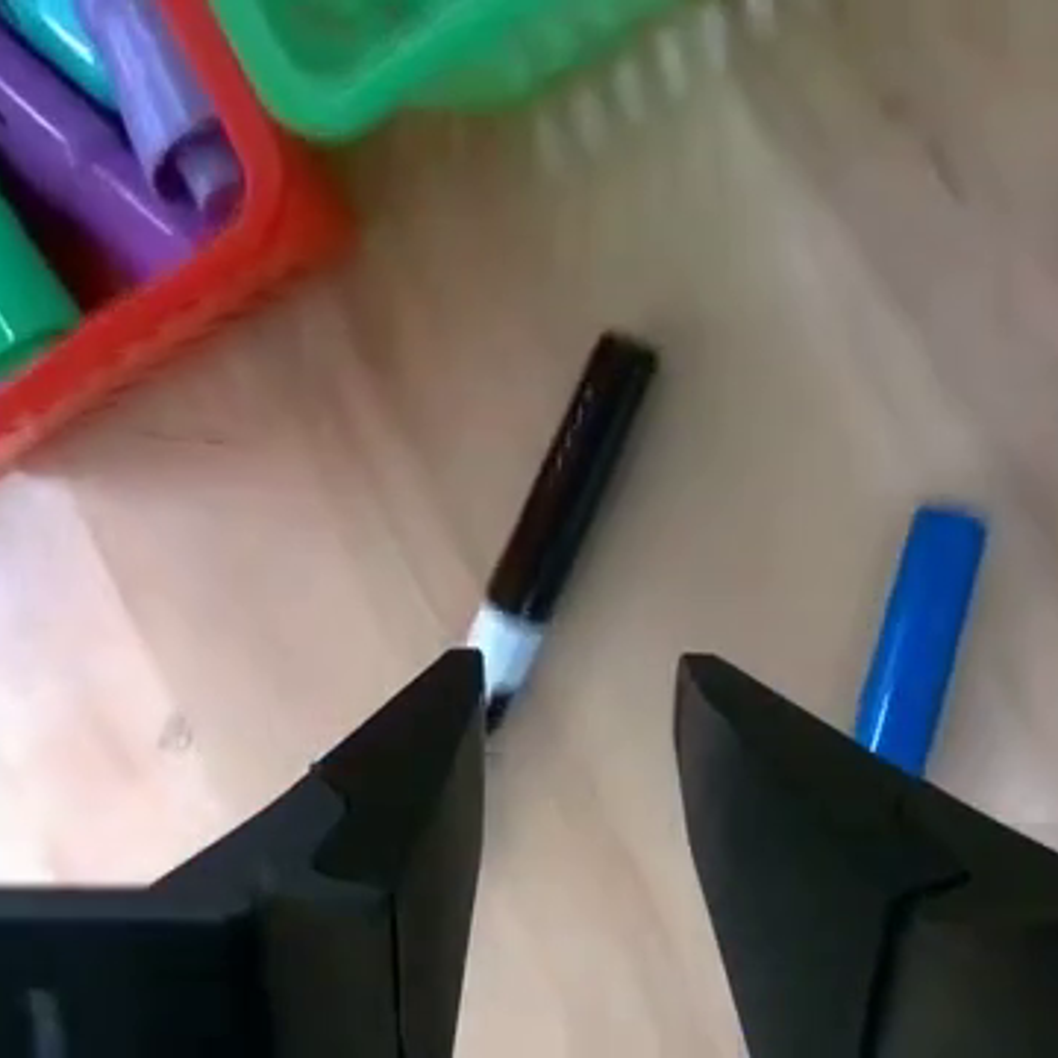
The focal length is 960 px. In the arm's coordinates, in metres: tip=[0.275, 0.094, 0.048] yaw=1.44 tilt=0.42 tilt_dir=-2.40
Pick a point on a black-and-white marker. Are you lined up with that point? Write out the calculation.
Black-and-white marker: at (562, 515)
Spot straight below the gripper: (667, 635)
Gap right in the picture ≈ -0.015 m
Gap up in the picture ≈ 0.019 m
Picture right, in the arm's axes = (cos(yaw), sin(yaw)) = (cos(1.44), sin(1.44)) = (0.130, 0.991)
Picture up, in the arm's axes = (-sin(yaw), cos(yaw)) = (-0.991, 0.130)
Move = gap right · picture right + gap up · picture up = -0.015 · (0.130, 0.991) + 0.019 · (-0.991, 0.130) = (-0.021, -0.012) m
Goal = tip + move = (0.275, 0.094) + (-0.021, -0.012) = (0.254, 0.082) m
Distance to move = √((-0.021)² + (-0.012)²) = 0.024 m
Lined up (within 0.02 m)? 0.024 ≥ 0.02, so no
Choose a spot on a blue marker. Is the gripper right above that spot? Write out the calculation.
Blue marker: at (924, 636)
Spot straight below the gripper: (667, 635)
Gap right in the picture ≈ 0.038 m
Gap up in the picture ≈ 0.003 m
Picture right, in the arm's axes = (cos(yaw), sin(yaw)) = (cos(1.44), sin(1.44)) = (0.130, 0.991)
Picture up, in the arm's axes = (-sin(yaw), cos(yaw)) = (-0.991, 0.130)
Move = gap right · picture right + gap up · picture up = 0.038 · (0.130, 0.991) + 0.003 · (-0.991, 0.130) = (0.002, 0.038) m
Goal = tip + move = (0.275, 0.094) + (0.002, 0.038) = (0.277, 0.132) m
Distance to move = √(0.002² + 0.038²) = 0.038 m
Lined up (within 0.02 m)? 0.038 ≥ 0.02, so no
